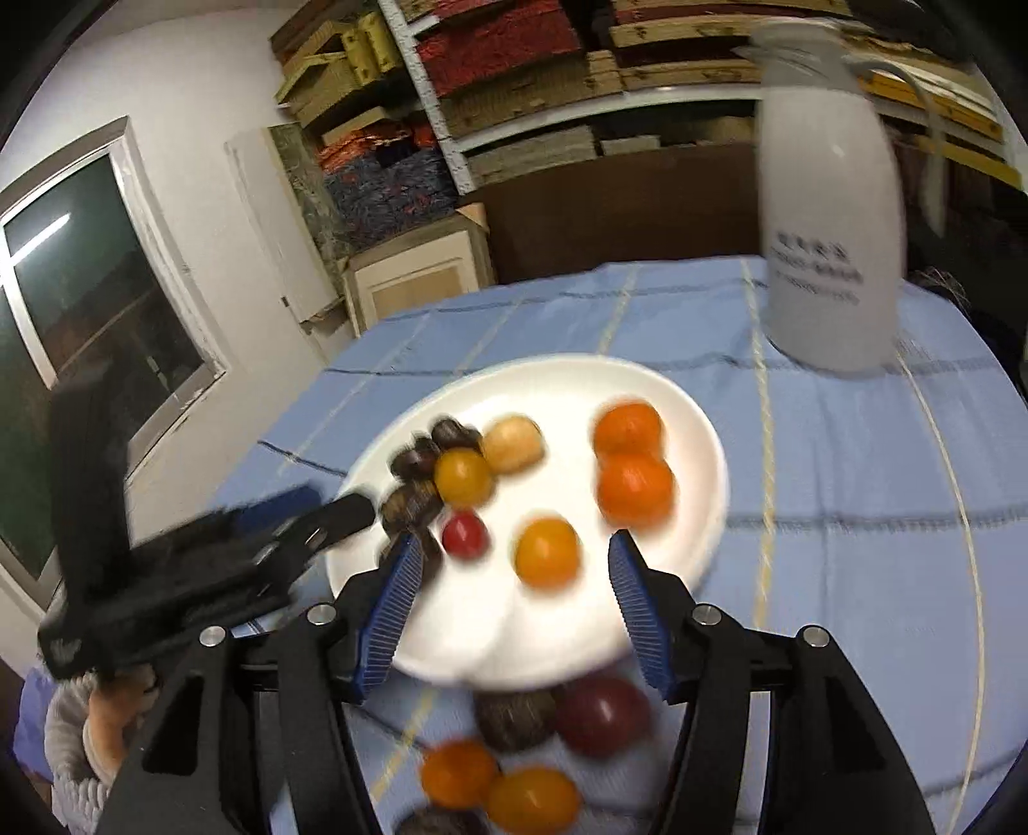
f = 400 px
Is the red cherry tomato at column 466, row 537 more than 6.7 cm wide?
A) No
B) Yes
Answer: A) No
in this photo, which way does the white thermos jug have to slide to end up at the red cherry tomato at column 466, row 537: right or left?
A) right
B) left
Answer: B) left
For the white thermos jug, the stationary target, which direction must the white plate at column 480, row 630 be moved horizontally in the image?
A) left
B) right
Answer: B) right
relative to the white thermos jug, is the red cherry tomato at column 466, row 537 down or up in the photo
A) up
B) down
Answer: B) down
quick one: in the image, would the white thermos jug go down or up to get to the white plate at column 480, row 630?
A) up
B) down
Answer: B) down
